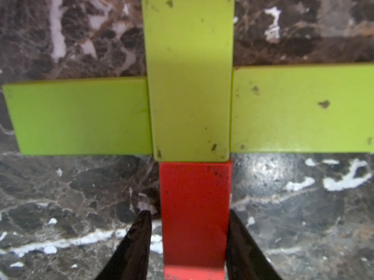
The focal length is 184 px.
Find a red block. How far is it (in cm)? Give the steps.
Pixel: (195, 189)
Edge pixels: (162, 223), (227, 221)
Size in the image = √((227 - 162)² + (223 - 221)²) = 65 px
True size ≈ 2.8 cm
Distance = focal length × true size / size in the image = 184 × 2.8 / 65 = 7.9 cm
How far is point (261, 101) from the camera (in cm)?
6.5
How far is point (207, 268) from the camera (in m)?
0.084
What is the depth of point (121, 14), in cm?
7.4
